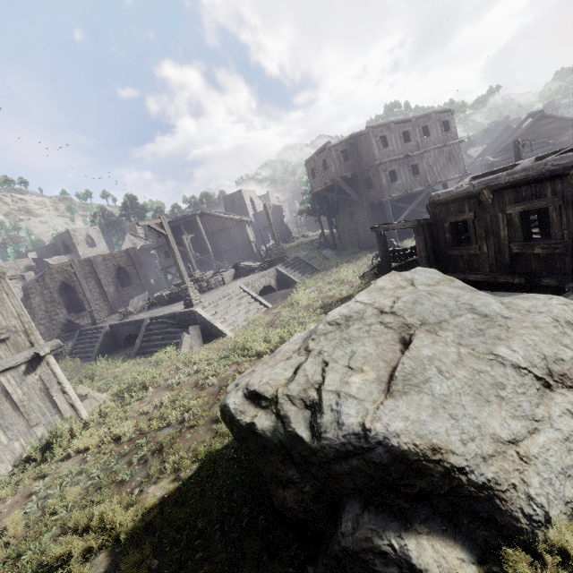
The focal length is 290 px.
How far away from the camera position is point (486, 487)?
123 inches

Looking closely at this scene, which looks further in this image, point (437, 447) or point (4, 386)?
point (4, 386)

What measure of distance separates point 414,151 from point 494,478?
85.0ft

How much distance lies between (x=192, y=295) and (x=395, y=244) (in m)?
12.7

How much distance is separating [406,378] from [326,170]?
23839mm

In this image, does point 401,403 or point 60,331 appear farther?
point 60,331

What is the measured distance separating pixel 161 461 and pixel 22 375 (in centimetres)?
538

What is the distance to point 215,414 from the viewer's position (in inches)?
289

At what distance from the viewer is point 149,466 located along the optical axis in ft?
20.2

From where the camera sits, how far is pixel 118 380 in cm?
1225

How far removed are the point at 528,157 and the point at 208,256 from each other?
119 ft

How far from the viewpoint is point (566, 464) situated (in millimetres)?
3422

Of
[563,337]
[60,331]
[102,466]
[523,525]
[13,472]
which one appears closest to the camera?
[523,525]

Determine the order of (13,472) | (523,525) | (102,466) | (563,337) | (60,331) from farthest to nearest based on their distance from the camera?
(60,331), (13,472), (102,466), (563,337), (523,525)

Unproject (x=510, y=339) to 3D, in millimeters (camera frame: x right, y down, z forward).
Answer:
(3596, 854, 4594)

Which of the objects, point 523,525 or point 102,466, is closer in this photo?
point 523,525

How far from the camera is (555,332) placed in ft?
15.5

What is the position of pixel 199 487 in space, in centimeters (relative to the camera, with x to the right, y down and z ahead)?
(-158, 364, 519)

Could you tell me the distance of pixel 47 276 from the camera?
31.0 m

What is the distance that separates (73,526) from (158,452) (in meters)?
1.77

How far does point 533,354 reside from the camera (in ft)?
14.3

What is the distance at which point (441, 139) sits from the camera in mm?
24672

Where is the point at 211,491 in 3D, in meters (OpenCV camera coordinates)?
(-1.31, 3.59, 5.00)
